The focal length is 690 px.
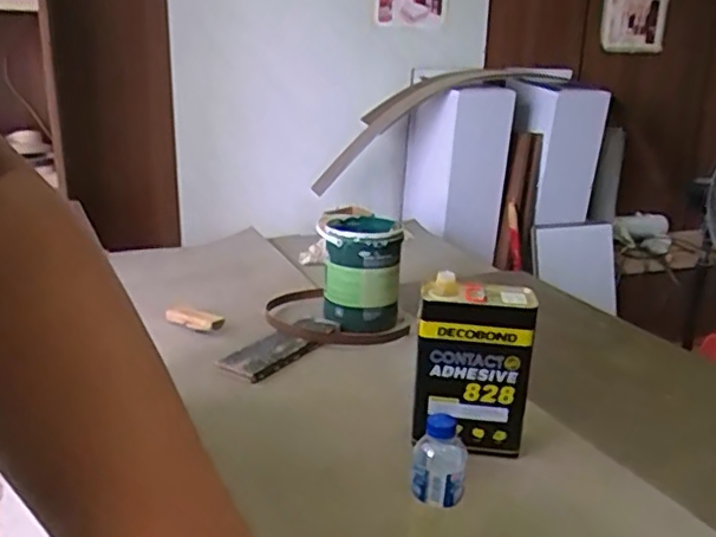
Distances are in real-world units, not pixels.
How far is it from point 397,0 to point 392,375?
74.39 inches

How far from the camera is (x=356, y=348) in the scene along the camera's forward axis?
53.38 inches

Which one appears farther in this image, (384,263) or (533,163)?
(533,163)

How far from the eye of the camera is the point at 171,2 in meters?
2.31

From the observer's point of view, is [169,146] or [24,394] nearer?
[24,394]

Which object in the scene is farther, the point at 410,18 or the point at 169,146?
the point at 410,18

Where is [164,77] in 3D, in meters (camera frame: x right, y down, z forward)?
(-0.654, -0.646, 2.338)

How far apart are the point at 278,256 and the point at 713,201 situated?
5.045 ft

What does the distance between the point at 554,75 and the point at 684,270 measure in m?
0.86

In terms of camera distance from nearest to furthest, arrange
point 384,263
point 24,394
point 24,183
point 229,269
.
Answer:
point 24,394 < point 24,183 < point 384,263 < point 229,269

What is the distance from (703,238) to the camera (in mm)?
2538

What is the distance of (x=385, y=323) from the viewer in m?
1.49

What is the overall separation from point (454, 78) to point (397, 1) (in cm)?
48.8

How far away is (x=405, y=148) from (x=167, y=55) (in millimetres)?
890

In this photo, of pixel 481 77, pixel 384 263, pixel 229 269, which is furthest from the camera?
pixel 481 77

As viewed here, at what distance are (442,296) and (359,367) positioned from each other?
1.289ft

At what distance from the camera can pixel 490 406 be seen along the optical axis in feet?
3.31

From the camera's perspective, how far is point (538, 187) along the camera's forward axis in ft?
8.27

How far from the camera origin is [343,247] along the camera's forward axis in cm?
144.3

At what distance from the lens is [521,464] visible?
102.9cm

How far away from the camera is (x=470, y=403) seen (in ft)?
3.32

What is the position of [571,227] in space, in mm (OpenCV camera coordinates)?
(772, -148, 2500)

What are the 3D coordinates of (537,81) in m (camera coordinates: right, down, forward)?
(0.661, -0.691, 2.551)
